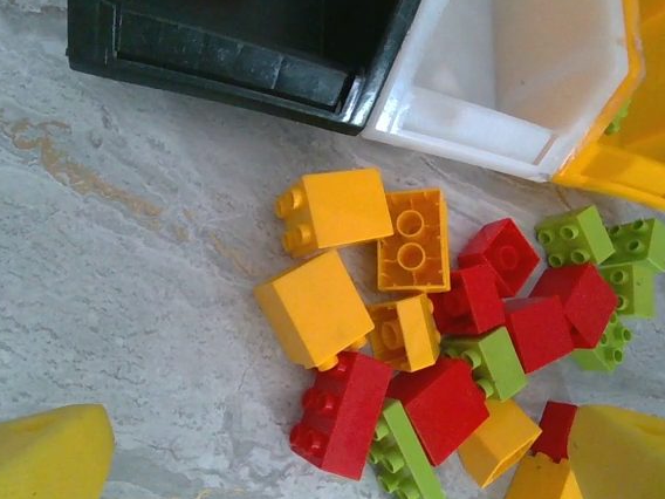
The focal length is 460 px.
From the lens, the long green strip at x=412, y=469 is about 19.2 cm away.
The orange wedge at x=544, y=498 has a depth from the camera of 23.2 cm.
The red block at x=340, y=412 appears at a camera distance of 18.3 cm.
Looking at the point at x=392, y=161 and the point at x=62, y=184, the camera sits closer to the point at x=62, y=184.
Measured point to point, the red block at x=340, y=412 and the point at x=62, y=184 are 14.4 cm apart.
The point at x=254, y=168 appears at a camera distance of 21.8 cm.
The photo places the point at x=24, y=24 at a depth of 18.6 cm.
